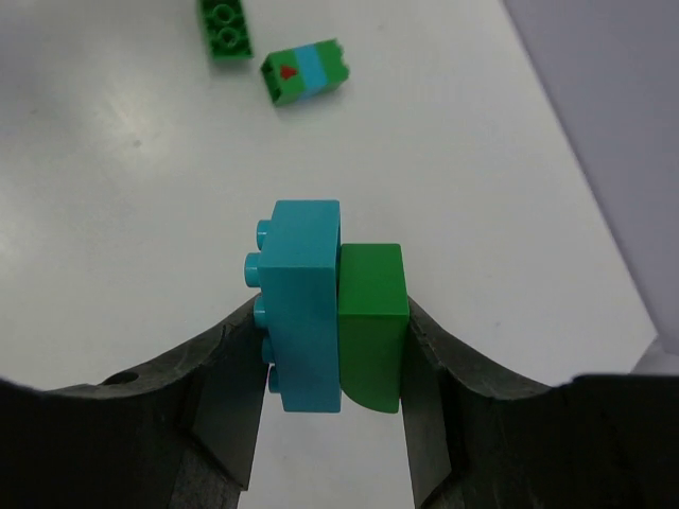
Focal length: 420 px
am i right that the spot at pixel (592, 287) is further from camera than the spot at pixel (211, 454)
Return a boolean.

true

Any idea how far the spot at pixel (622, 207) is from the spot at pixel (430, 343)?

~492mm

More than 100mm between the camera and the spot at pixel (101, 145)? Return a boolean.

true

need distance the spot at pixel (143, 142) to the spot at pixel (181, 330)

~141mm

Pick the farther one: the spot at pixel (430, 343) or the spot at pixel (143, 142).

the spot at pixel (143, 142)

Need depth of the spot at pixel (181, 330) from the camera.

~316mm

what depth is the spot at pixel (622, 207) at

~480mm

